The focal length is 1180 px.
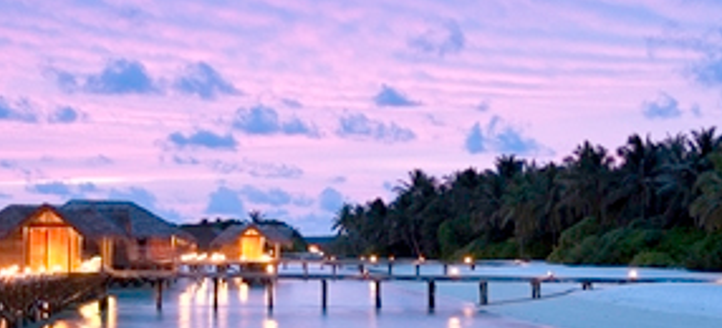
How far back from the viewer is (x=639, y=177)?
6735 cm

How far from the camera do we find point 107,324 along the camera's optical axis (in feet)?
113

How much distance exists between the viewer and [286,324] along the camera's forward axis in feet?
113

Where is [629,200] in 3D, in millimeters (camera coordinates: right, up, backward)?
(15730, -2117, -67938)

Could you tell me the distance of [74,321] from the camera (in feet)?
116

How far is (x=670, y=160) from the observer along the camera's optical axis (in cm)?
6584

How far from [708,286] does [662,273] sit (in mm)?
14852

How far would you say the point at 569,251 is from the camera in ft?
224

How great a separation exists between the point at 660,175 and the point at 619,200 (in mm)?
3422

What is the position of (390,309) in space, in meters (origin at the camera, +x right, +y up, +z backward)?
(1.04, -5.14, -41.59)

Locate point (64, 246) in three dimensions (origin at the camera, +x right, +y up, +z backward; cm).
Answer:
(-1079, -304, -4414)

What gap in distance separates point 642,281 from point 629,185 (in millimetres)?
27422

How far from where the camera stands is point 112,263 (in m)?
53.3

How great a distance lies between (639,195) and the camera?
2659 inches

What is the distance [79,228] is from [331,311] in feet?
39.2

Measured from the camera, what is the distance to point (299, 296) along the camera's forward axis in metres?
54.8

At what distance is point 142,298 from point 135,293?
5225 mm
